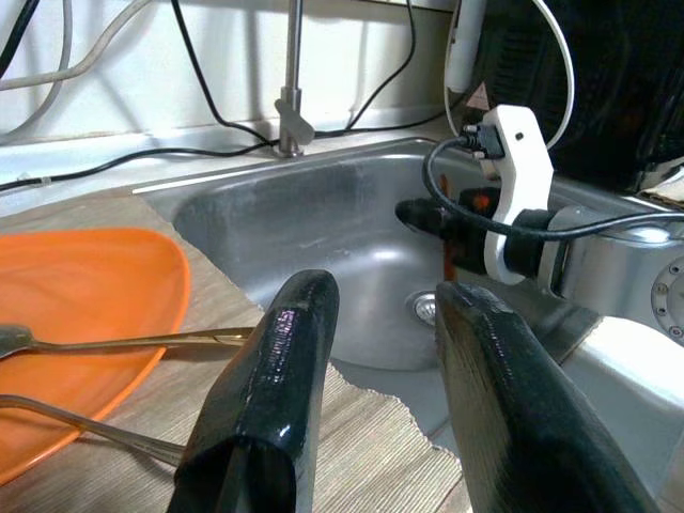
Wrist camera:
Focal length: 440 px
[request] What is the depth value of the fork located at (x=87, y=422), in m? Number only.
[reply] 0.194
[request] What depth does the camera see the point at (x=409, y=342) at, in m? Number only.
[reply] 0.588
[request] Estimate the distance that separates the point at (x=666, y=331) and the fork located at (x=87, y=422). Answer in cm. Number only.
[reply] 29.6
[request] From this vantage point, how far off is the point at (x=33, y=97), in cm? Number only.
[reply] 43.2
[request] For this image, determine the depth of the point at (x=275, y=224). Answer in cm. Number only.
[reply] 57.9
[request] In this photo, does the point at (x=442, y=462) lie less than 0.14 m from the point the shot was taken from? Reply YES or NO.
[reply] NO.
